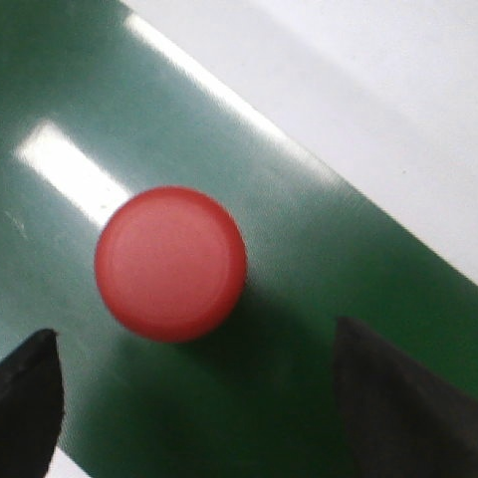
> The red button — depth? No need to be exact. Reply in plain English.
I'd say 12 centimeters.
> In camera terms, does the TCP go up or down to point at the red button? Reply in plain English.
It has to go up to point at the red button.
